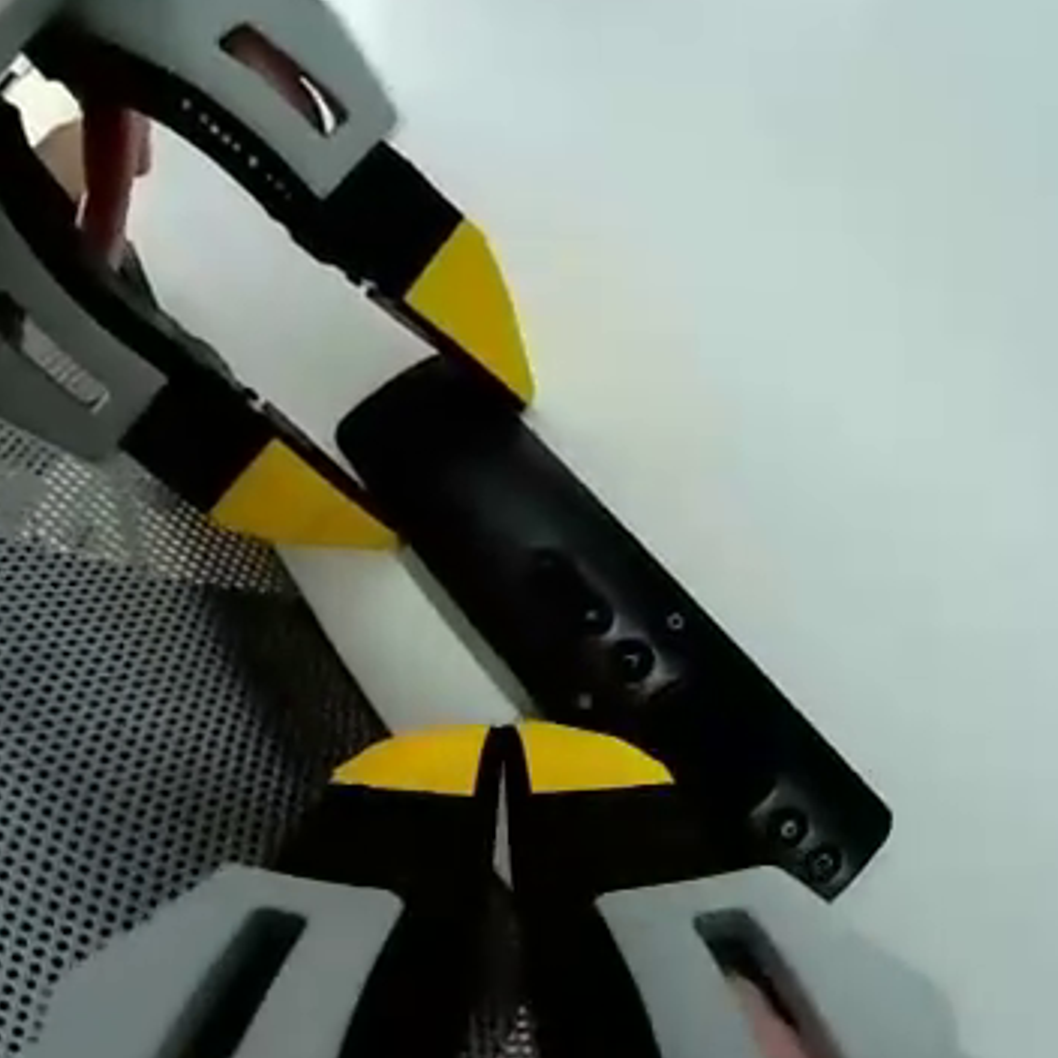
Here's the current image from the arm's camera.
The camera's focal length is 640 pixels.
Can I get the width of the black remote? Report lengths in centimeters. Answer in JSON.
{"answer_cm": 3.9}
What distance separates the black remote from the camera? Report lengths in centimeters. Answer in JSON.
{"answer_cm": 12.5}
